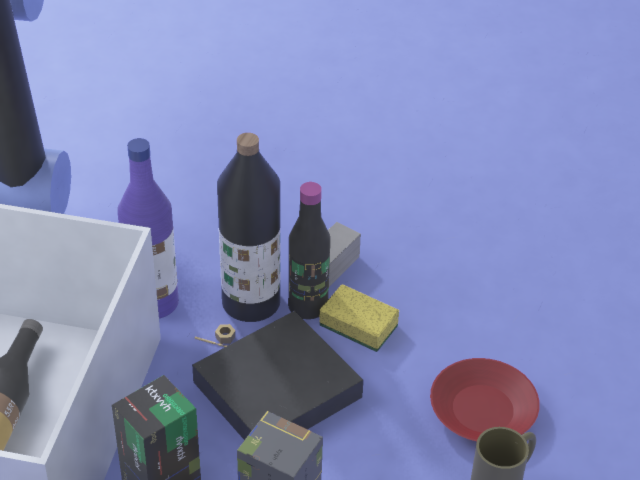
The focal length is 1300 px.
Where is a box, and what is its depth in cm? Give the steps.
Pixel: (277, 377)
Edge pixels: (221, 412), (334, 351)
Size in pixels = √((334 - 221)² + (412 - 351)²) = 128 px
True size ≈ 18.2 cm
Distance from the camera = focal length · true size / size in pixels = 1300 · 18.2 / 128 = 184.8 cm
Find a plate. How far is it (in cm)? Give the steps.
Pixel: (484, 397)
Edge pixels: (432, 405), (536, 391)
Size in pixels = √((536 - 432)² + (405 - 391)²) = 105 px
True size ≈ 14.8 cm
Distance from the camera = focal length · true size / size in pixels = 1300 · 14.8 / 105 = 183.2 cm
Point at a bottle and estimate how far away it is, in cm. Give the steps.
Pixel: (309, 256)
Edge pixels: (289, 249), (329, 251)
Size in pixels = √((329 - 289)² + (251 - 249)²) = 40 px
True size ≈ 5.7 cm
Distance from the camera = focal length · true size / size in pixels = 1300 · 5.7 / 40 = 185.2 cm
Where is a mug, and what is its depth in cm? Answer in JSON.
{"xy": [503, 454], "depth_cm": 169.3}
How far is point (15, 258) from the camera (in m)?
1.831
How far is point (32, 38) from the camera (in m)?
2.437
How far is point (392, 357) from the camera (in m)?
1.879
